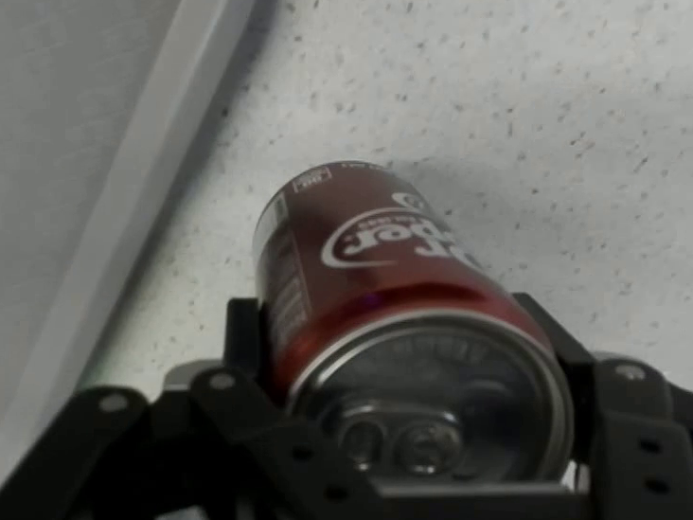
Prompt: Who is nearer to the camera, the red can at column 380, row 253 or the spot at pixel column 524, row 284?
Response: The red can at column 380, row 253.

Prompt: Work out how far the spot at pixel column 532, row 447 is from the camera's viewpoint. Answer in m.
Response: 0.140 metres.

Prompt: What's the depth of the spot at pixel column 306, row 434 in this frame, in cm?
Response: 9.8 centimetres.

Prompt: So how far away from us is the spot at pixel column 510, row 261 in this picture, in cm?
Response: 27.6 centimetres.

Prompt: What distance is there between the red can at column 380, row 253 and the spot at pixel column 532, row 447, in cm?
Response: 4.8 centimetres.

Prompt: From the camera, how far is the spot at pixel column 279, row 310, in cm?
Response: 14.8 centimetres.

